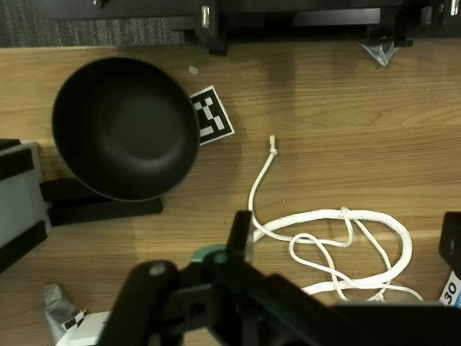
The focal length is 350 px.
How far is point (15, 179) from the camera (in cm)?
42.9
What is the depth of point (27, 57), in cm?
44.7
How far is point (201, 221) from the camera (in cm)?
52.5
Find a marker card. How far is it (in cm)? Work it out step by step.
Location: (213, 115)
Opposite edges: (199, 91), (218, 139)
Span in the image = sqrt((218 - 199)**2 + (139 - 91)**2) = 52 px
True span ~ 6.6 cm
Depth = focal length * true span / span in the image = 350 * 6.6 / 52 = 44.4 cm
